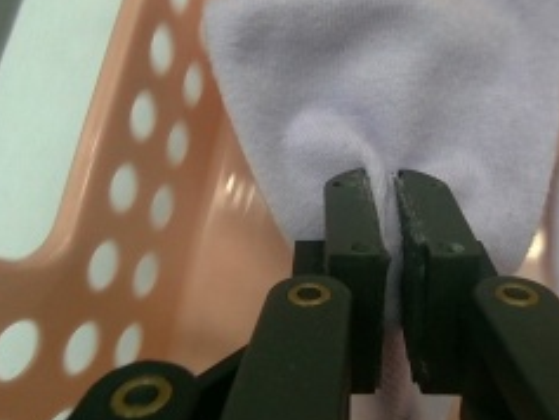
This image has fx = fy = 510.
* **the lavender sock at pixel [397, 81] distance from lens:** 9.3 cm
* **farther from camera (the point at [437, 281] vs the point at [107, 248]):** the point at [107, 248]
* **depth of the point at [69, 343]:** 9.5 cm
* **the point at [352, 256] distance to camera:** 7.5 cm
